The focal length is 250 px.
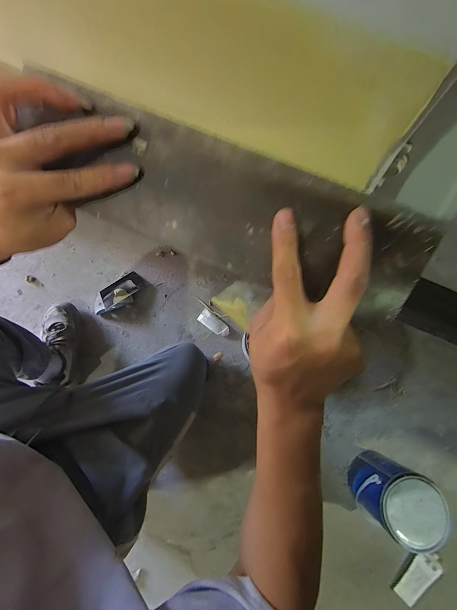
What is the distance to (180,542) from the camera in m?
0.651

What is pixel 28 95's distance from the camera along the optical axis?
6.68 inches

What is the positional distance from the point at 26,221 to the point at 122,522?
0.472m

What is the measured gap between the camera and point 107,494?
39.1cm

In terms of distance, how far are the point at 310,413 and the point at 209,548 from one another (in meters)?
0.679

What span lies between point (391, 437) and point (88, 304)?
970 mm

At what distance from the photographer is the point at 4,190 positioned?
17.2 centimetres

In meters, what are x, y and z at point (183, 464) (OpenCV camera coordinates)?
(-0.127, 0.451, 0.702)

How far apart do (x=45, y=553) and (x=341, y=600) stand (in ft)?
2.388

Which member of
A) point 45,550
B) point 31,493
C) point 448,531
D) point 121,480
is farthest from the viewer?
point 448,531

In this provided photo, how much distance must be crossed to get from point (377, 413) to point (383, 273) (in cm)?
70.6

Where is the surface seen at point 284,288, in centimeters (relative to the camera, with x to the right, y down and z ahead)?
(4.0, -1.2, 17.7)

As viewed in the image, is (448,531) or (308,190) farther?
(448,531)

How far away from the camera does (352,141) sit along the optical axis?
173 mm

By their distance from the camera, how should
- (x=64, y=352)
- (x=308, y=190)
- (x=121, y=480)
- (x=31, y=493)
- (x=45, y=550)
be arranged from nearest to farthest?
1. (x=308, y=190)
2. (x=45, y=550)
3. (x=31, y=493)
4. (x=121, y=480)
5. (x=64, y=352)

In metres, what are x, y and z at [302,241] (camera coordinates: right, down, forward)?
(0.057, -0.048, 0.189)

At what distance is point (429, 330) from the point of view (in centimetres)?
45.9

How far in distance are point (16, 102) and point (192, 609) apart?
0.420 meters

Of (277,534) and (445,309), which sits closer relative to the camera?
(277,534)

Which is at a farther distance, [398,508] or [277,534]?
[398,508]

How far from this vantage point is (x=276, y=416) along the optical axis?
215 millimetres

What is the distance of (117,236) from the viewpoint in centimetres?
83.6

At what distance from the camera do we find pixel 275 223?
7.05 inches
